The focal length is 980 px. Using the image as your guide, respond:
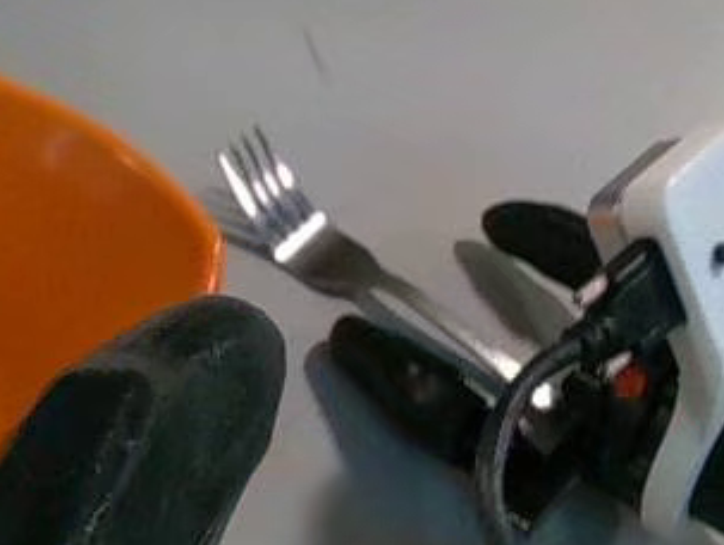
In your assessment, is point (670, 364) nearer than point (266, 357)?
No

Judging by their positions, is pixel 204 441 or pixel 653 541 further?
pixel 653 541

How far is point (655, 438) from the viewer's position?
238 mm

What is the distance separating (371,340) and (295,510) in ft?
0.187

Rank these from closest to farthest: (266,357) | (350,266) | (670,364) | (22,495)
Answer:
(22,495) → (266,357) → (670,364) → (350,266)

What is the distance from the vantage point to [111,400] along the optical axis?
74mm

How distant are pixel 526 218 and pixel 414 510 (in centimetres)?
10.4

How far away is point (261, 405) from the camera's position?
0.100 meters

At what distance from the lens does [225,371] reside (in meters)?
0.090

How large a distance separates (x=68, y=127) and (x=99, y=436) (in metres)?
0.206

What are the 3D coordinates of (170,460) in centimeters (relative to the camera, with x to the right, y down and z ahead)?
(-1.4, 1.4, 7.5)

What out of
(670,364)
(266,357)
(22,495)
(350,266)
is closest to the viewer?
(22,495)

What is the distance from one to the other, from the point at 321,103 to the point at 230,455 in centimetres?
28.3

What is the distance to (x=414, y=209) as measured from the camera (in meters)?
0.338

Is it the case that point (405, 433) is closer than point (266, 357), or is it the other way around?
point (266, 357)

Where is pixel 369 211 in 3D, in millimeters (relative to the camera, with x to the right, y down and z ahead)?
(3, -21, 333)

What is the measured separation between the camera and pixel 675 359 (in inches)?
9.08

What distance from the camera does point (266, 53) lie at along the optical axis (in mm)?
375

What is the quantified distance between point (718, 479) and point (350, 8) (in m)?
0.253

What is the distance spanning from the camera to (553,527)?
0.271 m

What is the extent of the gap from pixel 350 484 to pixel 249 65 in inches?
6.84

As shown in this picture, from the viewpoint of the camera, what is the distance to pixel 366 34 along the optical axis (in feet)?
1.304

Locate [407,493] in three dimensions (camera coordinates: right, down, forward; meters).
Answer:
(0.013, 0.061, 0.269)
